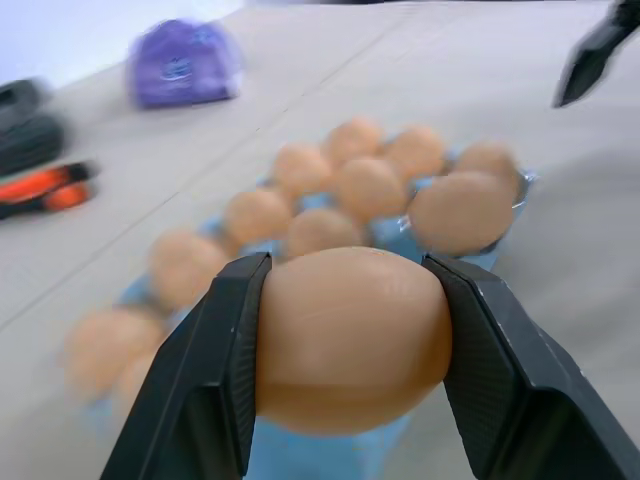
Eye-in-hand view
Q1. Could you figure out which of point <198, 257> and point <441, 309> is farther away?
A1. point <198, 257>

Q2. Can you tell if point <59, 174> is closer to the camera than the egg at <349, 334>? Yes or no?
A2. no

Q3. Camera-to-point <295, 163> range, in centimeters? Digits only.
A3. 24.0

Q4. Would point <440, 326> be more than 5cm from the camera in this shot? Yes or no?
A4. yes

